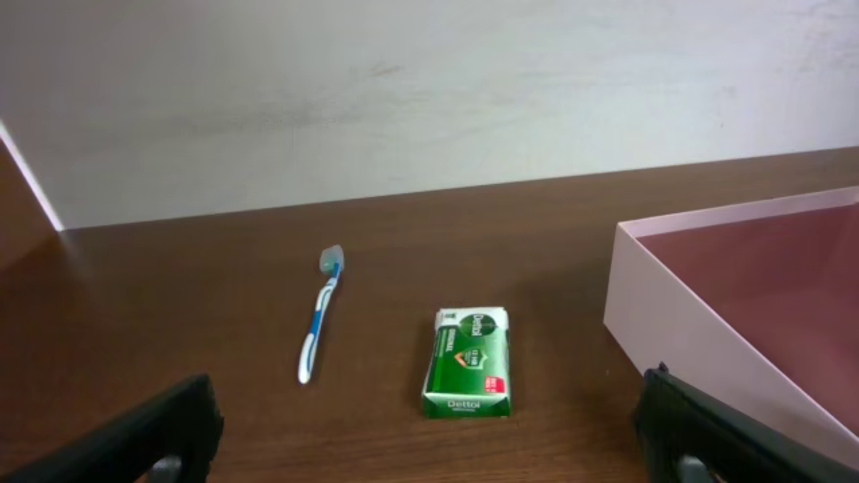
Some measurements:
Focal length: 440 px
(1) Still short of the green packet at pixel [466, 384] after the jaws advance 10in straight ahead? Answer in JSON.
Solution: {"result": false}
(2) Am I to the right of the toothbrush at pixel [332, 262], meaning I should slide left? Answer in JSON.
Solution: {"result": true}
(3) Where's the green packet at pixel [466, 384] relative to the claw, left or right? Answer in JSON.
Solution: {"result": "right"}
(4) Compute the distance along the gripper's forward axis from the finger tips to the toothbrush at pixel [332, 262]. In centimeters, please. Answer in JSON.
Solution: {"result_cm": 33.4}
